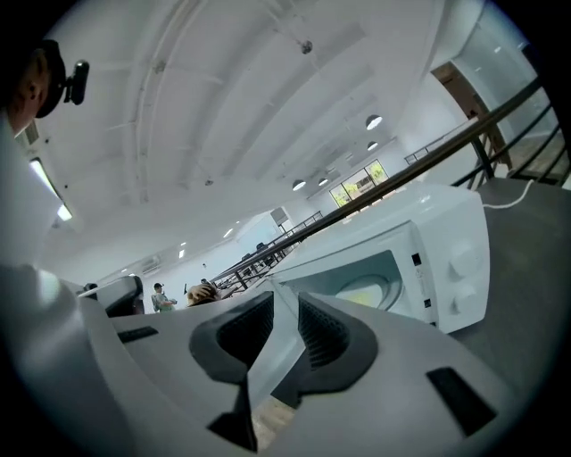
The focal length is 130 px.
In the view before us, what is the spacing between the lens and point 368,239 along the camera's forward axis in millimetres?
199

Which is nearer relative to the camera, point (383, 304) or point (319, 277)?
point (383, 304)

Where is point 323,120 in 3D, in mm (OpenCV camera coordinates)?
(1311, -3710, 3824)

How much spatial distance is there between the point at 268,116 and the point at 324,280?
13.225ft

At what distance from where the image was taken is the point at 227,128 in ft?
8.71

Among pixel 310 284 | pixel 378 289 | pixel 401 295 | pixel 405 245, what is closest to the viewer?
pixel 405 245

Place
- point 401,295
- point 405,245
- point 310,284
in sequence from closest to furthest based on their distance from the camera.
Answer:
point 405,245
point 401,295
point 310,284

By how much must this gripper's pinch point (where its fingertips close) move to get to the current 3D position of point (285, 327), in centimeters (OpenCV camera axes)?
(0.9, 22.5, 22.0)

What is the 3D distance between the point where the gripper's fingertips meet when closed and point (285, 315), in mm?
303

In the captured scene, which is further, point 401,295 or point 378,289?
point 378,289

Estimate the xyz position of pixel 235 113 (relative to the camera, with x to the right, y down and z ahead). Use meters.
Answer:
(-1.105, -2.556, 2.389)

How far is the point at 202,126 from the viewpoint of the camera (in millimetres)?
2160

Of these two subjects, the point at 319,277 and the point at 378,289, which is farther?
the point at 319,277

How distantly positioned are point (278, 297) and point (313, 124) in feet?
17.17

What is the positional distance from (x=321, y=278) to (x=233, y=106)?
11.371 ft

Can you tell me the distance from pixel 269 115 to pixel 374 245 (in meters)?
4.07

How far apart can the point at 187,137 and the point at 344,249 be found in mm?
3509

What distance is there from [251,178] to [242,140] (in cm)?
198.8

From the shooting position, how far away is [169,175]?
2.67m

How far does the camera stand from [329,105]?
10.687 ft

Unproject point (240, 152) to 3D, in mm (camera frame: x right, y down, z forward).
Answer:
(-1361, -2295, 3669)

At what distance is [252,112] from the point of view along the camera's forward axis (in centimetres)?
258.0

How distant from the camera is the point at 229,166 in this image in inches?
156.36

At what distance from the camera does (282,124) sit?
339.4cm

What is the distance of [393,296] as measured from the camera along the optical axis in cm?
26.2
